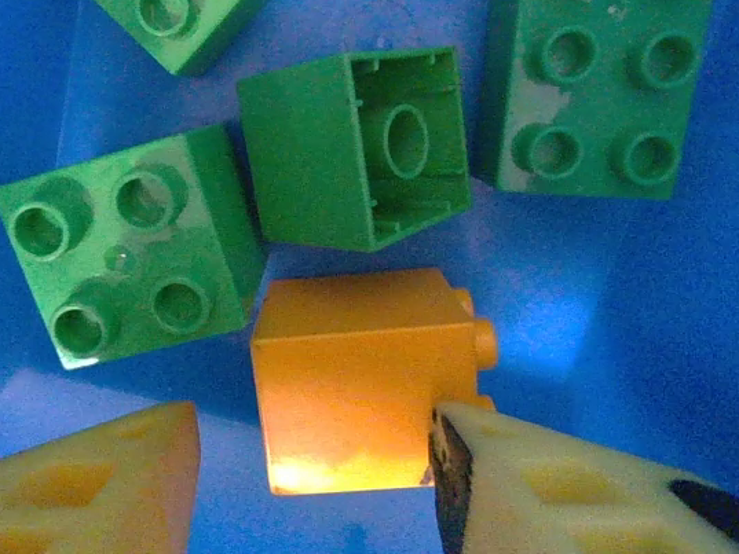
The blue bin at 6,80: offset from the fingertips, in the hand frame? 6.1 cm left; 5.1 cm up; 4.0 cm forward
Alignment to the small green studded plastic brick at 135,241, two components please: lateral and vertical. 2.7 cm left; 3.4 cm up
What's the approach distance from the fingertips to the small green studded plastic brick at 135,241? around 0.5 cm
